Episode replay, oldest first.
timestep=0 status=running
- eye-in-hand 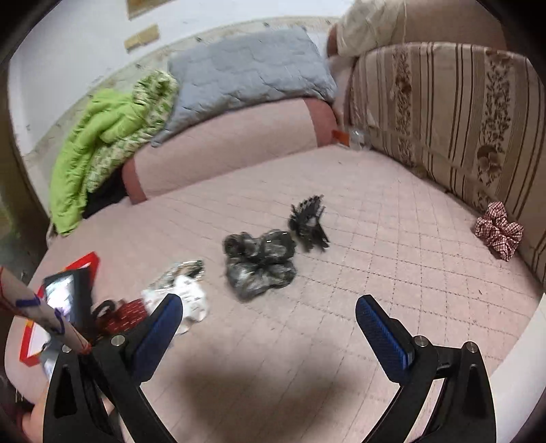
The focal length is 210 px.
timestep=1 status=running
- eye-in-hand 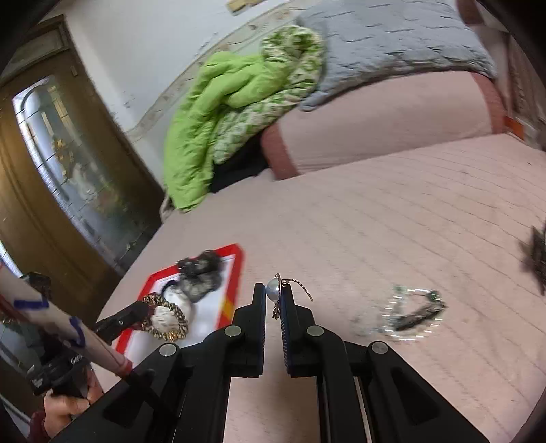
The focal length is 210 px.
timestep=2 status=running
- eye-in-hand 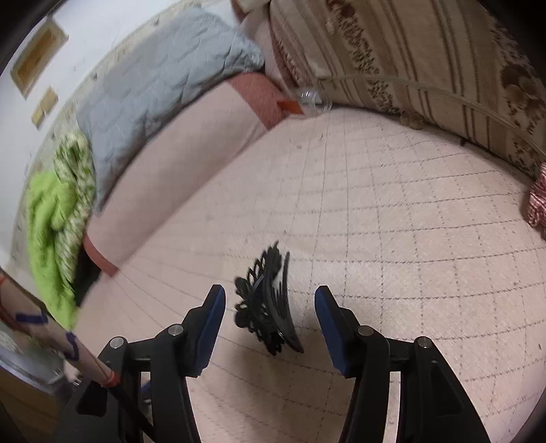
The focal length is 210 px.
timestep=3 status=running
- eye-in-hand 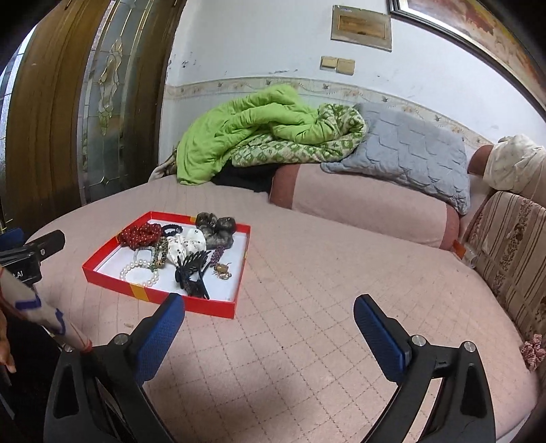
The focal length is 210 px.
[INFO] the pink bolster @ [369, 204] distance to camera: 677 mm
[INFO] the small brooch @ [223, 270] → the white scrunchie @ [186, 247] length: 71 mm
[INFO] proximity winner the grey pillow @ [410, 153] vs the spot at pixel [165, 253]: the spot at pixel [165, 253]
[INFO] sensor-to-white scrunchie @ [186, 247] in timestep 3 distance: 323 mm
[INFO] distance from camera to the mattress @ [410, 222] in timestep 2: 170 mm
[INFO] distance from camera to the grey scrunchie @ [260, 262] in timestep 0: 239 mm
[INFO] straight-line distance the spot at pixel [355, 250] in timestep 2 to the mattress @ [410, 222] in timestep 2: 63 mm
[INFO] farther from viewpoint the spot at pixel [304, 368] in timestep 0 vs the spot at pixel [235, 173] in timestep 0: the spot at pixel [235, 173] in timestep 0
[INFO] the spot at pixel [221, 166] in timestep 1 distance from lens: 718 mm
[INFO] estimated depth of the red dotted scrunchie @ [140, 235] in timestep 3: 357 mm
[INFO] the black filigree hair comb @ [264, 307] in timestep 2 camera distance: 160 mm
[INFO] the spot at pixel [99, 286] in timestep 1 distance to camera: 807 mm
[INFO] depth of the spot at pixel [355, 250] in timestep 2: 190 mm
